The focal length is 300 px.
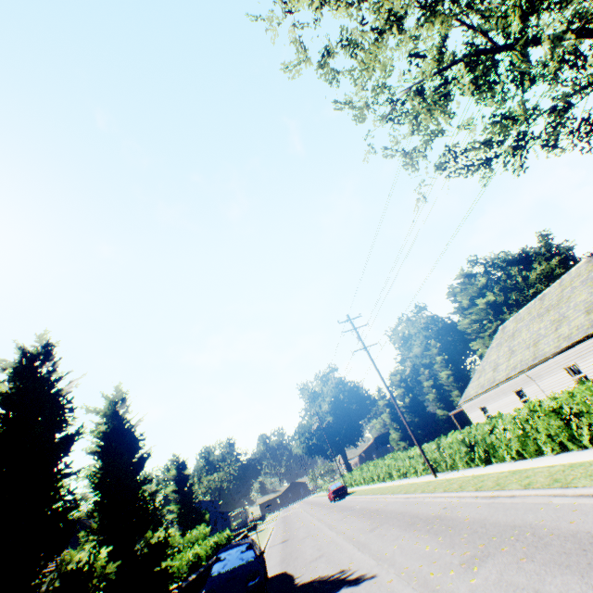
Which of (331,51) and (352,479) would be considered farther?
(352,479)

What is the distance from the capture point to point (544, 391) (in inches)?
811

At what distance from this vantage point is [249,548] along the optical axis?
35.9 feet

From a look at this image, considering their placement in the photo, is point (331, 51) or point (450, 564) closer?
point (450, 564)

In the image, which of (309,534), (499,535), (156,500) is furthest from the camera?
(309,534)

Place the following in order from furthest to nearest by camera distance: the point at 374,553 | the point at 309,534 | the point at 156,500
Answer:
the point at 309,534 → the point at 156,500 → the point at 374,553

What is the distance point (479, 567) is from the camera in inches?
222

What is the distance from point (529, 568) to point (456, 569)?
1591 millimetres

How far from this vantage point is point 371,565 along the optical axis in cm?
835

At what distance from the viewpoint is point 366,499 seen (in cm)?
2322

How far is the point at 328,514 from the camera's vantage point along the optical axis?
81.0 feet

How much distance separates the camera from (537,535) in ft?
19.2

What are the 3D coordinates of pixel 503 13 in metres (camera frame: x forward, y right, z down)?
(11.88, 8.29, -11.34)

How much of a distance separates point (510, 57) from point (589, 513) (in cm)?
1593

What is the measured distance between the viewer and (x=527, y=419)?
38.8 feet

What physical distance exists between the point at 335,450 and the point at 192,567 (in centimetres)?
5195

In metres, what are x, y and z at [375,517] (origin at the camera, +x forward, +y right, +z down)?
(14.74, 3.94, 10.99)

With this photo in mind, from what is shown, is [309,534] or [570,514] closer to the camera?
[570,514]

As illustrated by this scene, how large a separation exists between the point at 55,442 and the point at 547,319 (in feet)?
95.6

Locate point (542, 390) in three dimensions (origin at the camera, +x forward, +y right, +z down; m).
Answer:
(20.62, 17.11, 6.54)

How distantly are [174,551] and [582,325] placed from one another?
34977 mm

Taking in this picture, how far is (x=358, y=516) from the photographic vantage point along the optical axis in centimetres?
1730

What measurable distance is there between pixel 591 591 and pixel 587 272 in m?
22.5
